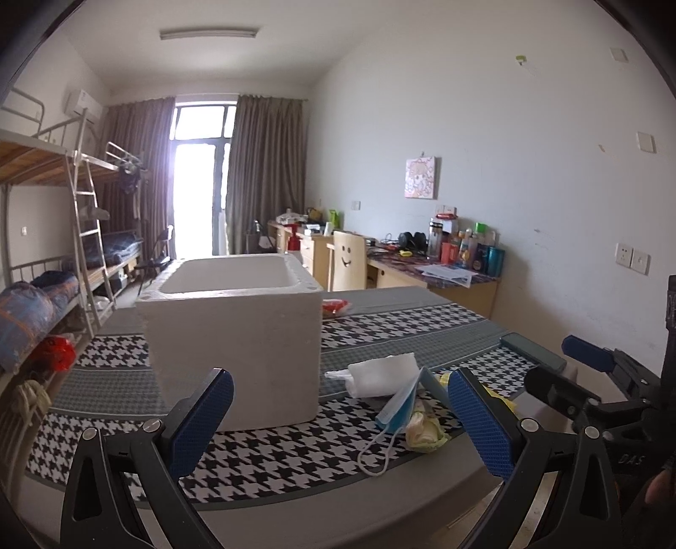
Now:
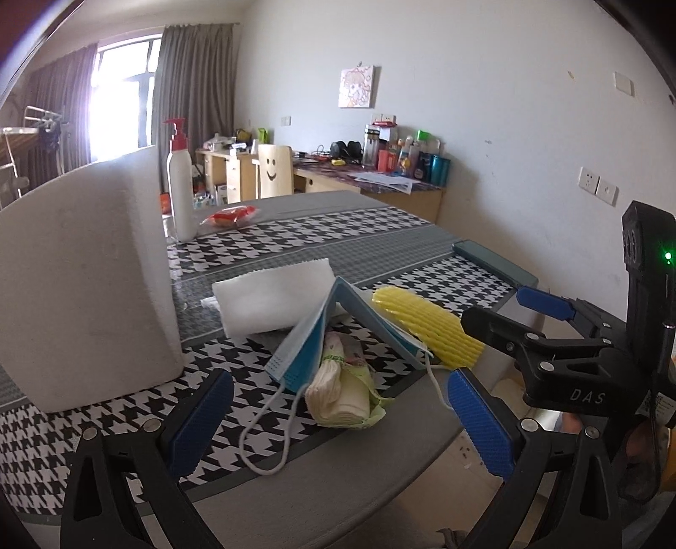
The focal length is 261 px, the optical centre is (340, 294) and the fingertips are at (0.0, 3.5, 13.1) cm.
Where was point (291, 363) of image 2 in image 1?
[393, 415]
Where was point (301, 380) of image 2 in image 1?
[397, 426]
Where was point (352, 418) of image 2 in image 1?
[429, 442]
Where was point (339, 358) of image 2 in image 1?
[423, 412]
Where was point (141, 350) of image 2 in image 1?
[298, 400]
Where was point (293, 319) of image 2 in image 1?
[394, 390]
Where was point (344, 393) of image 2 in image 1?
[425, 430]
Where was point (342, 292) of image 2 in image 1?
[426, 376]
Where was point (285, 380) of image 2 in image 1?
[389, 425]
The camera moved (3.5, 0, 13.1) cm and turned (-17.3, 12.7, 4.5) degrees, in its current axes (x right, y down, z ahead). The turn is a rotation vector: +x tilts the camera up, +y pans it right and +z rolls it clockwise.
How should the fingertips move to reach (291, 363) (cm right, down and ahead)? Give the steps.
Match in image 1: (393, 415)
Lens distortion: too large to triangulate
Estimated depth ≈ 15.9 cm
Right of the camera ≈ -3.1 cm
Down from the camera ≈ 4.4 cm
From the fingertips = (right, down, depth) - fingertips = (-3.1, 4.4, 15.9) - (0.0, 3.5, 13.1) = (-3.1, 0.9, 2.8) cm
If I closed now, would that point be between the fingertips? no
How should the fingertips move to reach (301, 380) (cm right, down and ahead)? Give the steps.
Match in image 1: (397, 426)
Lens distortion: too large to triangulate
Estimated depth ≈ 16.3 cm
Right of the camera ≈ -2.5 cm
Down from the camera ≈ 5.6 cm
From the fingertips = (right, down, depth) - fingertips = (-2.5, 5.6, 16.3) - (0.0, 3.5, 13.1) = (-2.5, 2.1, 3.2) cm
If I closed now, would that point be between the fingertips? no
